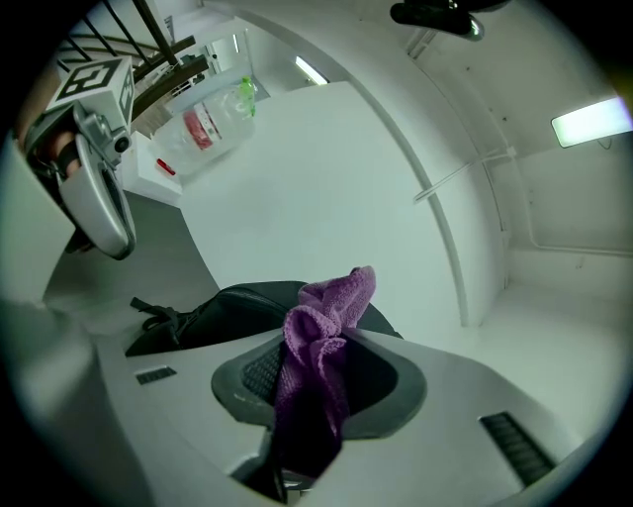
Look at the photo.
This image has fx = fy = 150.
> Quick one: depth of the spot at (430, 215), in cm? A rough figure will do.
I'd estimate 86 centimetres.
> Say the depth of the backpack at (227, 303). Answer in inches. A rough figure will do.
6 inches.
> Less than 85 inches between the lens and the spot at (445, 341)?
Yep
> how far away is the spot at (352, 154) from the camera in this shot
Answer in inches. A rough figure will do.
Around 29 inches.
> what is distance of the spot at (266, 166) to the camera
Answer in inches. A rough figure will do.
Maybe 27 inches.
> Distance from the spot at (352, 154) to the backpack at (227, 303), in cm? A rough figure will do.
Roughly 91 centimetres in a straight line.
